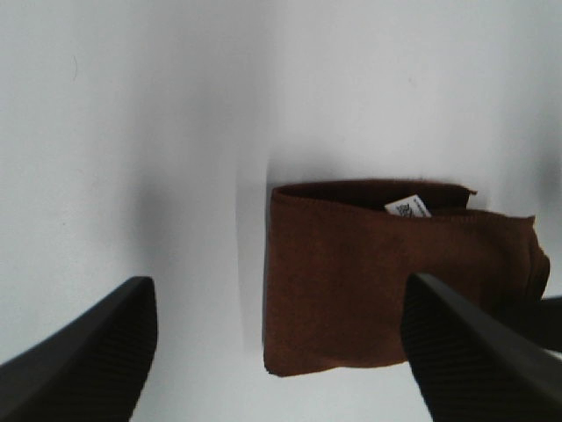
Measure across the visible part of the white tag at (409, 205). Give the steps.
True size ≈ 2.6 cm
Edges: (385, 205), (425, 205)
Apparent size = 425 - 385 = 40 px
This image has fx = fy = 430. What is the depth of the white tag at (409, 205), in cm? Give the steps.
Distance from the camera = focal length * true size / apparent size = 430 * 2.6 / 40 = 27.9 cm
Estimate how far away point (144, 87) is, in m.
0.259
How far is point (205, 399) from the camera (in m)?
0.276
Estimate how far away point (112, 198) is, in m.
0.256
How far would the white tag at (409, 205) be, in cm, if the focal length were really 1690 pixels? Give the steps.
Distance from the camera = focal length * true size / apparent size = 1690 * 2.6 / 40 = 109.8 cm
